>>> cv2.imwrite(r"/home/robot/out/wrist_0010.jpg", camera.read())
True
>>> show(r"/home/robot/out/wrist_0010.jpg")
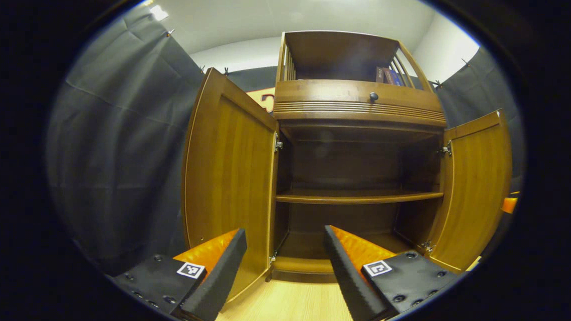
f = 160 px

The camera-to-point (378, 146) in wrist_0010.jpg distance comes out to seventy centimetres.
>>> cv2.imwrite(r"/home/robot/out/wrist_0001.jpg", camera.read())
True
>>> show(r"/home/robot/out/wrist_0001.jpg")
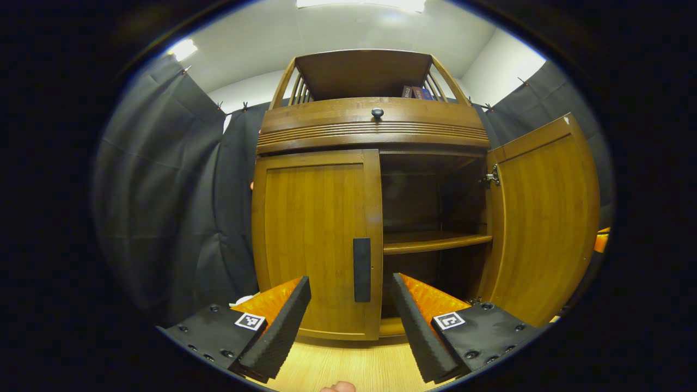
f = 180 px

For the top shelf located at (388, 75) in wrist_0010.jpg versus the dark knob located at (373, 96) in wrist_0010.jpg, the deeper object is the top shelf.
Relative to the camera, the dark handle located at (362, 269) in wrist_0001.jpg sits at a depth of twenty-seven centimetres.
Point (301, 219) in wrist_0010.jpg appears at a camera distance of seventy-five centimetres.
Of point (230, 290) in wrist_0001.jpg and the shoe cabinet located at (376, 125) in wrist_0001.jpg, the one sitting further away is point (230, 290) in wrist_0001.jpg.
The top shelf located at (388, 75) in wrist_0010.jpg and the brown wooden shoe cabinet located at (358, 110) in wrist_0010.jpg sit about forty-nine centimetres from each other.
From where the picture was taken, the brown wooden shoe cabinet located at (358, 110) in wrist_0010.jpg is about thirty-nine centimetres away.
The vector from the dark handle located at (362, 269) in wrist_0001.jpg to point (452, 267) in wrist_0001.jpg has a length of forty-six centimetres.
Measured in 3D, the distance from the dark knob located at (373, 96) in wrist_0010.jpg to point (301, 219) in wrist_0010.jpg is sixty-eight centimetres.
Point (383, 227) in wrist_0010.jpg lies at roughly sixty-six centimetres from the camera.
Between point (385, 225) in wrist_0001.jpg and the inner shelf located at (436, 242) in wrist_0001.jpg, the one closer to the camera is the inner shelf located at (436, 242) in wrist_0001.jpg.
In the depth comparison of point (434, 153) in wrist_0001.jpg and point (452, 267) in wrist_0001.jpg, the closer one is point (434, 153) in wrist_0001.jpg.
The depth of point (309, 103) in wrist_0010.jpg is forty-two centimetres.
